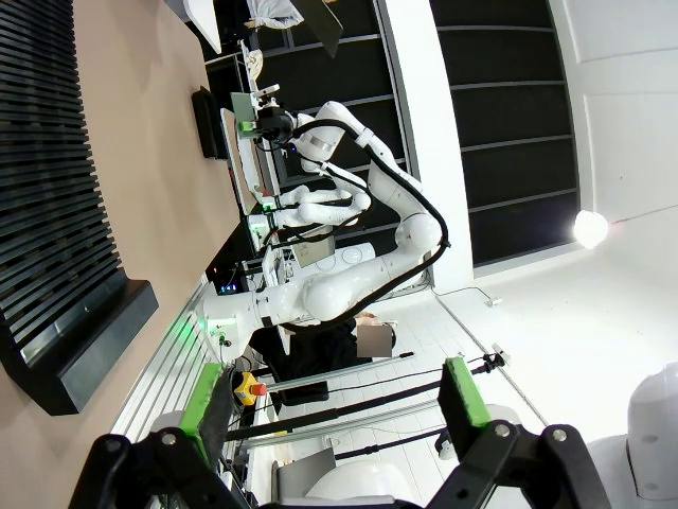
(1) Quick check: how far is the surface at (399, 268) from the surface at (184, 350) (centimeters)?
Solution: It's about 59.6 cm.
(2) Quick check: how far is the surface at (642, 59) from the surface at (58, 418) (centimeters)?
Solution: It's about 566.1 cm.
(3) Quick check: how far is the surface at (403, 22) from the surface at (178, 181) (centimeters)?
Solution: It's about 479.2 cm.
